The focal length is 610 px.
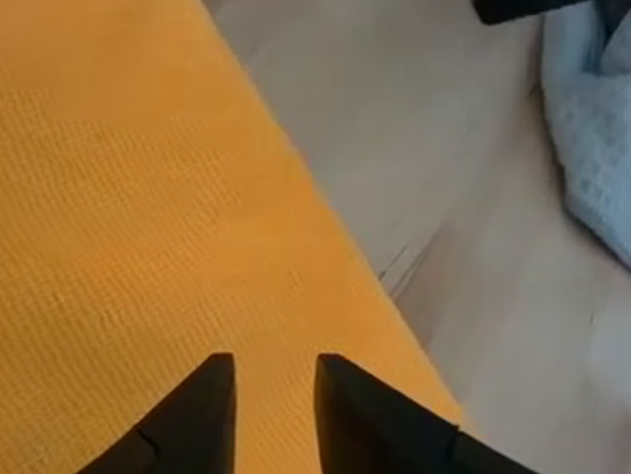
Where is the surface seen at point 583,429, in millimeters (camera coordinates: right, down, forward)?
(109, 80, 261)

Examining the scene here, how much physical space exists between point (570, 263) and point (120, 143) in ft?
0.701

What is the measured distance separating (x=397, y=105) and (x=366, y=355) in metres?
0.106

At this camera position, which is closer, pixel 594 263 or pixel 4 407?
pixel 4 407

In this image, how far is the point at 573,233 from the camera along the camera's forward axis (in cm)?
29.4

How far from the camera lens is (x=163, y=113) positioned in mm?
158

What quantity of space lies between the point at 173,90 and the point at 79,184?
38mm

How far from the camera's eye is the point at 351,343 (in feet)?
0.571

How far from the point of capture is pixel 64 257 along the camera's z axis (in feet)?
0.432

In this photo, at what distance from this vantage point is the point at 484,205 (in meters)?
0.257

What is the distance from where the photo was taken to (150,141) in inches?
6.06

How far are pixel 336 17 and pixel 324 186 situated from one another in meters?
0.068

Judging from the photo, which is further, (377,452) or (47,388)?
(47,388)

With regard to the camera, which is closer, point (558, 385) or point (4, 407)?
point (4, 407)

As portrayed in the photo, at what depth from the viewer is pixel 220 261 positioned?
15.6 centimetres

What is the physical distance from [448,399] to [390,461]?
12.9 centimetres

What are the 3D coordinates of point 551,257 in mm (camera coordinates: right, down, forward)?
(100, 10, 278)

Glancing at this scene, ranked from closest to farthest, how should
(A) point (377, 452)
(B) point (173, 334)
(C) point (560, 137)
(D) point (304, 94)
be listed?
(A) point (377, 452)
(B) point (173, 334)
(D) point (304, 94)
(C) point (560, 137)

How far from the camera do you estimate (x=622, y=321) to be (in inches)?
11.89

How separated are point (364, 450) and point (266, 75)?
0.486 feet

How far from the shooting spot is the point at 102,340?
131 millimetres

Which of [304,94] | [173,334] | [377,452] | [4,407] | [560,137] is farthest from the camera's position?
[560,137]

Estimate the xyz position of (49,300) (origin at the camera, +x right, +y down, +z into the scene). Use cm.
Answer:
(-5.9, 1.4, 12.7)
